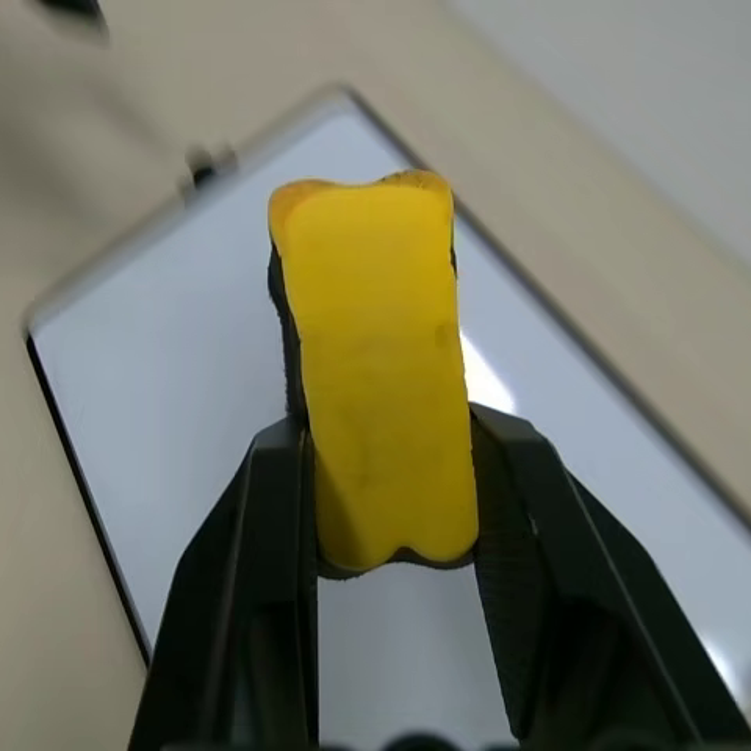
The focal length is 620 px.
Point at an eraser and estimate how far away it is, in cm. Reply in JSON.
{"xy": [376, 376], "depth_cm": 8.5}
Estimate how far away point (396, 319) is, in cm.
8.6
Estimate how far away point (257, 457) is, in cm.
7.9
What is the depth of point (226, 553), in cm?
6.7
